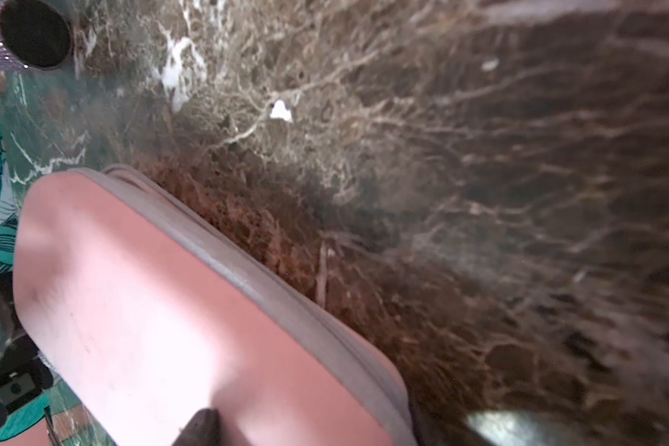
How would the gripper need to translate, in its own coordinates, for its tips to touch the glittery purple microphone? Answer: left 162mm, up 86mm, forward 155mm
